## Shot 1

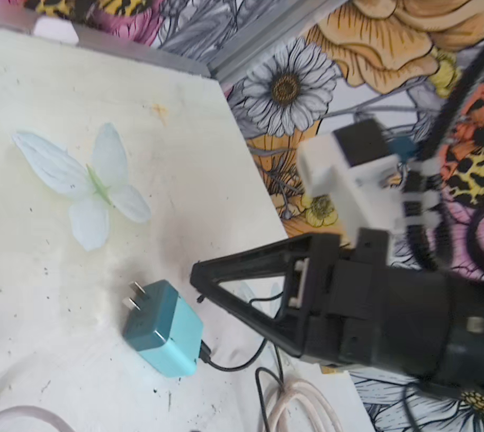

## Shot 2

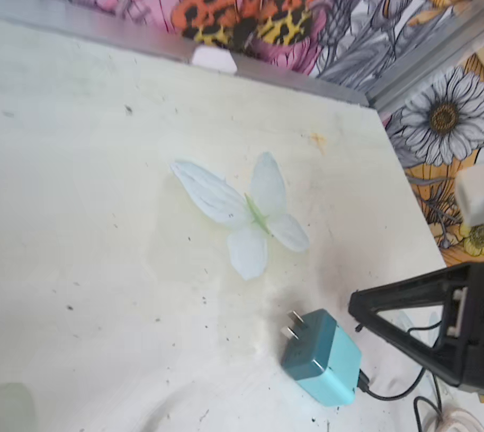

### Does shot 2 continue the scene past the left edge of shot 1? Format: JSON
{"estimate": "yes"}

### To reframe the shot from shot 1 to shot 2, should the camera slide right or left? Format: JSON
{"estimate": "left"}

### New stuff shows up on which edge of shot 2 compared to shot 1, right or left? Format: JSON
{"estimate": "left"}

